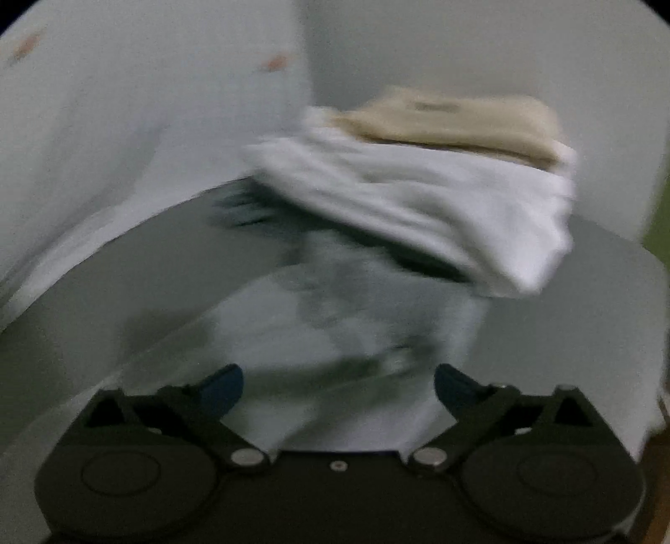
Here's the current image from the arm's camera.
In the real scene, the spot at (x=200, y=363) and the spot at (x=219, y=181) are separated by 14.8 inches, point to point.
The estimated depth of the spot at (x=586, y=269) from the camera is 9.3 inches.
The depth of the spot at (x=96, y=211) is 16.7 inches.
